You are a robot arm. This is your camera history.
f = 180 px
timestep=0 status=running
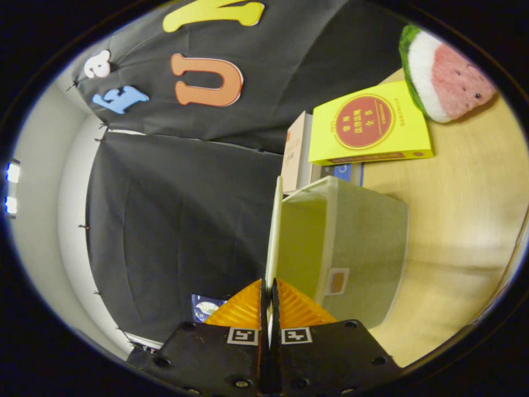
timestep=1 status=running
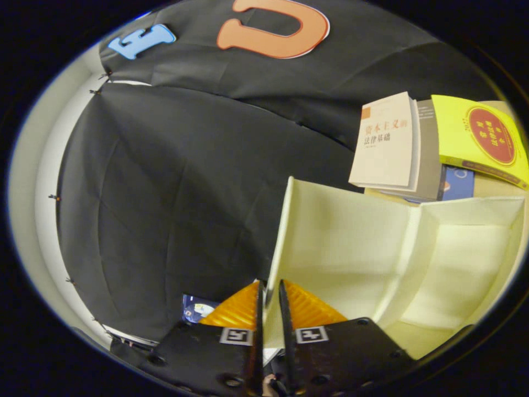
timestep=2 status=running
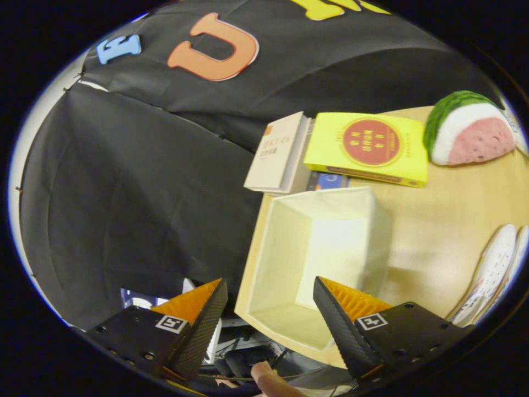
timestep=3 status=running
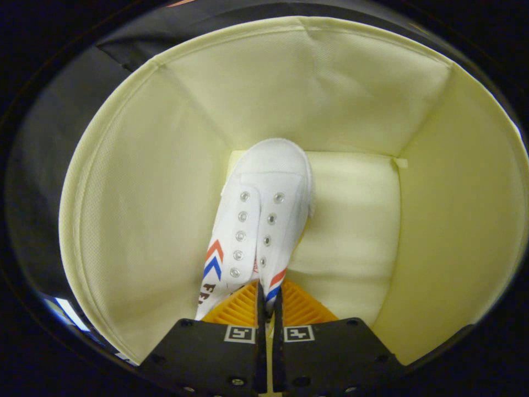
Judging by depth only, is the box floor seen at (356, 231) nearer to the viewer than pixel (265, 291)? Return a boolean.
false
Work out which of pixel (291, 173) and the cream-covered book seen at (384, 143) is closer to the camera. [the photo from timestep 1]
the cream-covered book seen at (384, 143)
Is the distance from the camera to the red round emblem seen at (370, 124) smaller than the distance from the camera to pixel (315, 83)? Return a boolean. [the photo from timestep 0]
true
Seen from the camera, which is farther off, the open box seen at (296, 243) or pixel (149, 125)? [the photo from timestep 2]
pixel (149, 125)
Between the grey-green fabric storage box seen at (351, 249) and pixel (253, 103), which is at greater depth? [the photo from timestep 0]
pixel (253, 103)
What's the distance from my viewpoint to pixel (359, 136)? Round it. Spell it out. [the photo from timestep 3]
five inches
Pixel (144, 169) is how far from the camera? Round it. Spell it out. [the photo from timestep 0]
thirty-six inches
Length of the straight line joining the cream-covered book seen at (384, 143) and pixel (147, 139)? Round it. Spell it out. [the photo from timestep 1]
thirty-four inches
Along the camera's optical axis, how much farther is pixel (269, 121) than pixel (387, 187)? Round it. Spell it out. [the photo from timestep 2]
thirteen inches
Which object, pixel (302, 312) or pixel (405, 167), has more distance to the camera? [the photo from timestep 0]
pixel (405, 167)
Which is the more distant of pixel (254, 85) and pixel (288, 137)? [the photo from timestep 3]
pixel (288, 137)
